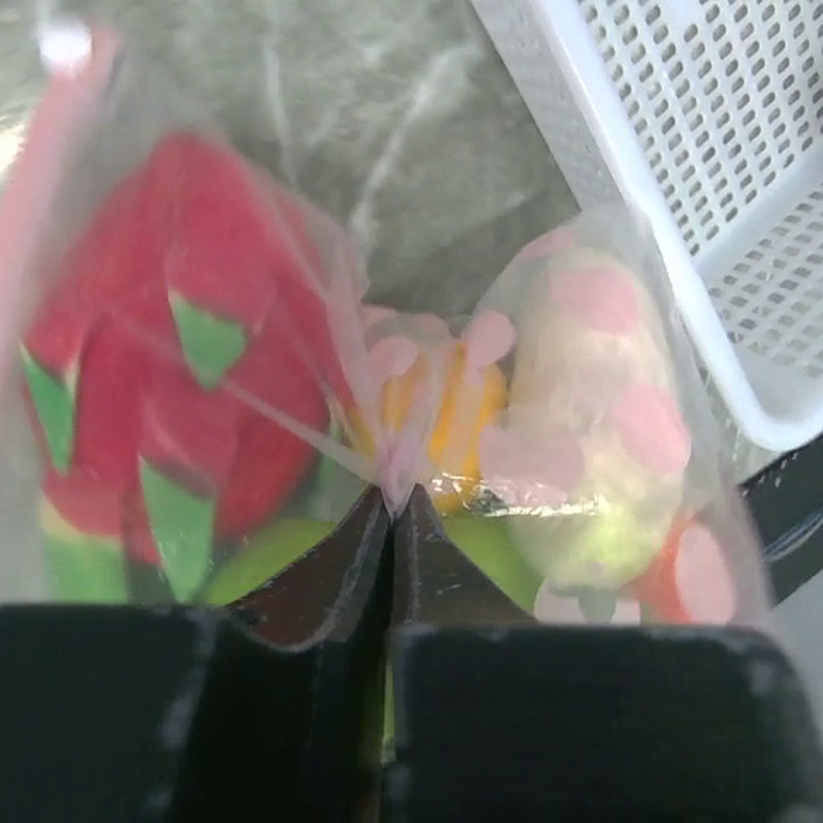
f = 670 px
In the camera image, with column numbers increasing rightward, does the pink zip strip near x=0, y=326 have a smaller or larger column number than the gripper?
smaller
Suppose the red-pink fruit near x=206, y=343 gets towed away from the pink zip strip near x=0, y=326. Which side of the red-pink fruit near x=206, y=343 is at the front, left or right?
right
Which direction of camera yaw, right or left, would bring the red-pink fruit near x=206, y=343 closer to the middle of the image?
left
